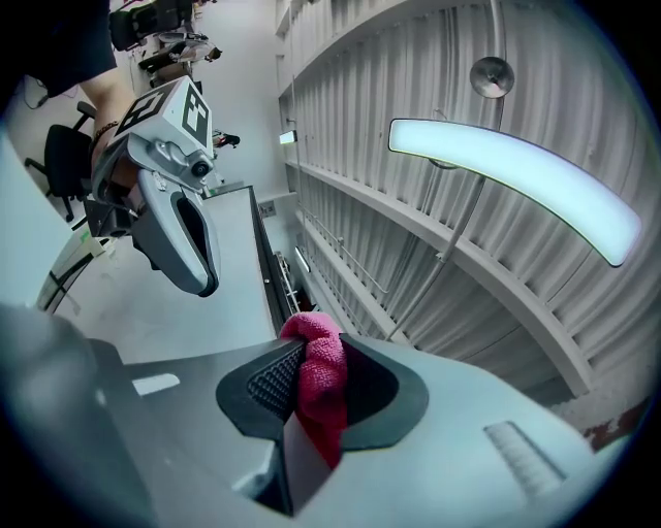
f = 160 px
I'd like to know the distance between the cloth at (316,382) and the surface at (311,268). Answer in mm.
Around 4204 mm.
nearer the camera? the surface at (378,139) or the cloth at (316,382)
That would be the cloth at (316,382).
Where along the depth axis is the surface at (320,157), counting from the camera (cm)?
Its depth is about 251.4 cm.
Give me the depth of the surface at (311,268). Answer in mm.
About 4252 mm from the camera.
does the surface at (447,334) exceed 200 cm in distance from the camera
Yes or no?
no
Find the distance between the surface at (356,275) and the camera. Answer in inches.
The surface at (356,275) sits about 108.2 in away.
